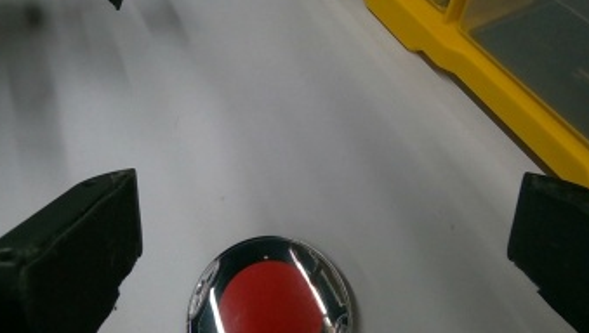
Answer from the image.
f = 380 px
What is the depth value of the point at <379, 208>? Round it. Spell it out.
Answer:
seventeen centimetres
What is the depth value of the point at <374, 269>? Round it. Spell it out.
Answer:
sixteen centimetres
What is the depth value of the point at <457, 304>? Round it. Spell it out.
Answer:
fifteen centimetres
